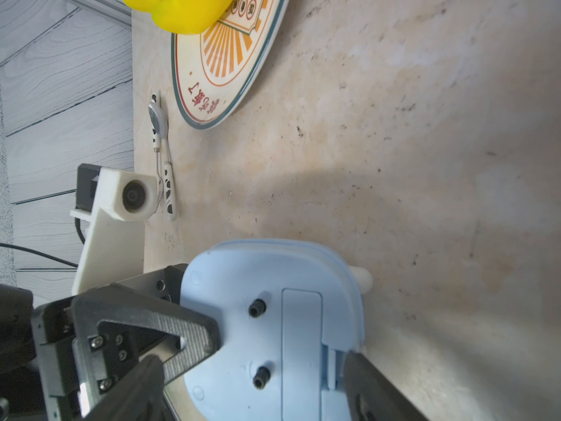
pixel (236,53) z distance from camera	19.3 centimeters
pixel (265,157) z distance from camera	17.9 centimeters
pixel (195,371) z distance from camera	11.5 centimeters
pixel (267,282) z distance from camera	10.4 centimeters
